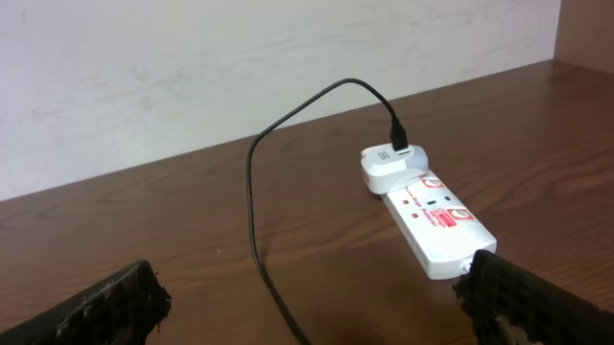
[request] How far away from the viewer does point (521, 48) sit, in metres?
[reply] 0.592m.
[request] How far away from the viewer does point (576, 203) sit, in metres?
[reply] 0.299m.
[request] How far away from the viewer does point (174, 280) sit, in metres?
[reply] 0.333m.
[request] How far away from the viewer does point (101, 162) sit, in metres?
[reply] 0.616m.
[request] How far away from the viewer does point (521, 41) sit, in metres?
[reply] 0.586m.
[request] How far away from the viewer does point (299, 147) sit, in metres?
[reply] 0.522m.
[request] Estimate depth: point (325, 281). Use metres.
[reply] 0.287m.
